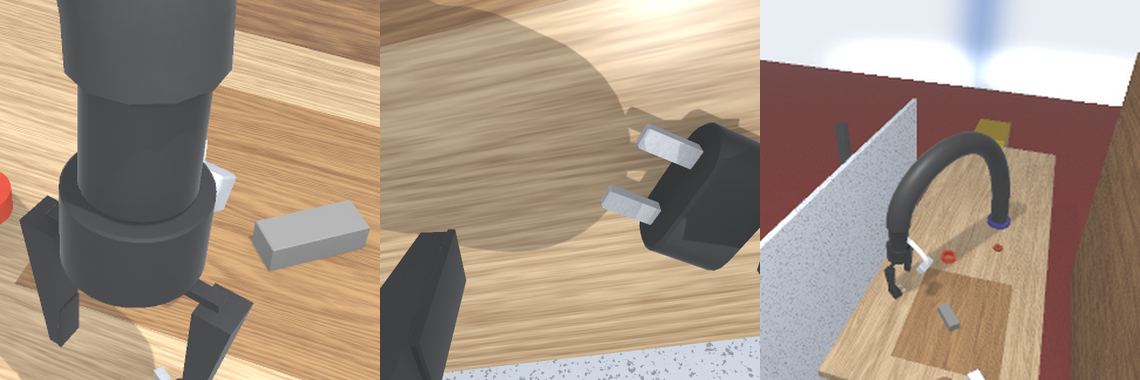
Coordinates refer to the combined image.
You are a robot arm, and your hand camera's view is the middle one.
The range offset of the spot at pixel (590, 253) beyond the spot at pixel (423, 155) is 2.4 cm.
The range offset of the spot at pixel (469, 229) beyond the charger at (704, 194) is 3.6 cm.
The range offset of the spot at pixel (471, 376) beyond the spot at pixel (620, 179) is 32.7 cm.
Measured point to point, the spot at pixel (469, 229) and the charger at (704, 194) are 8.1 cm apart.
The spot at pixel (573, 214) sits 13.8 cm from the camera.
